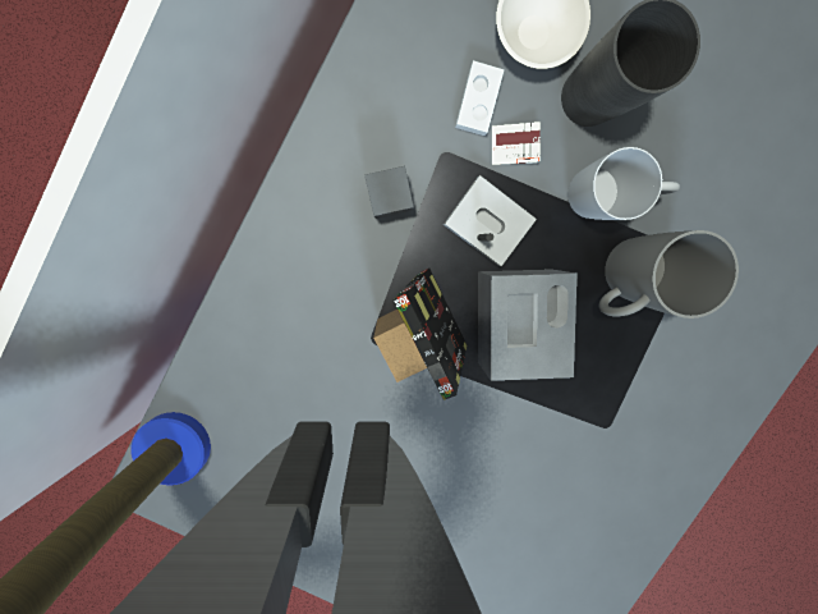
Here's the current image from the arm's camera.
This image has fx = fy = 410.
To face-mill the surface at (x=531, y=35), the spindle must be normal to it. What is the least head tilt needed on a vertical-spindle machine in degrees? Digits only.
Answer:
0
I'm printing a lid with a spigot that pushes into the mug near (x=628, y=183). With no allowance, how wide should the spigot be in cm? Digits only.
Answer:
7.1
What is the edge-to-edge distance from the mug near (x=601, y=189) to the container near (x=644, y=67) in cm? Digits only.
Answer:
3.7
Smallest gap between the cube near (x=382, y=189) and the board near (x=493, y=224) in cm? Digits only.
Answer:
4.2
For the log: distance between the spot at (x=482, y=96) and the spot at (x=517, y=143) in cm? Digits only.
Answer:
6.7
